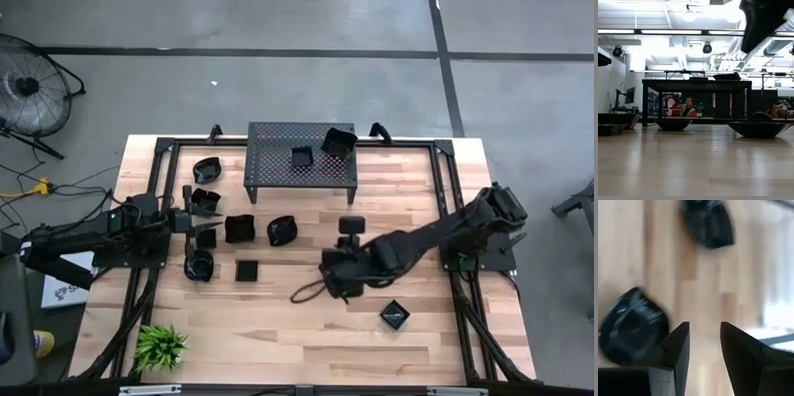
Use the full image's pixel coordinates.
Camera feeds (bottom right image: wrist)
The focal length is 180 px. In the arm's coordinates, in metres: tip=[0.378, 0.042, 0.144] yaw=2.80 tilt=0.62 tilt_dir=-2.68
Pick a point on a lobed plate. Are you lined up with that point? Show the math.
Lobed plate: pixel (630, 333)
Spot straight below the gripper: (654, 319)
Gap right in the picture ≈ -0.029 m
Gap up in the picture ≈ -0.017 m
Picture right, in the arm's axes = (cos(yaw), sin(yaw)) = (cos(2.80), sin(2.80)) = (-0.942, 0.335)
Picture up, in the arm's axes = (-sin(yaw), cos(yaw)) = (-0.335, -0.942)
Move = gap right * picture right + gap up * picture up = -0.029 * (-0.942, 0.335) + (-0.017) * (-0.335, -0.942) = (0.033, 0.006) m
New position = tip + move = (0.378, 0.042) + (0.033, 0.006) = (0.411, 0.048) m
Length of the move = sqrt(0.033^2 + 0.006^2) = 0.034 m
Lined up (within 0.02 m)? 0.034 >= 0.02, so no
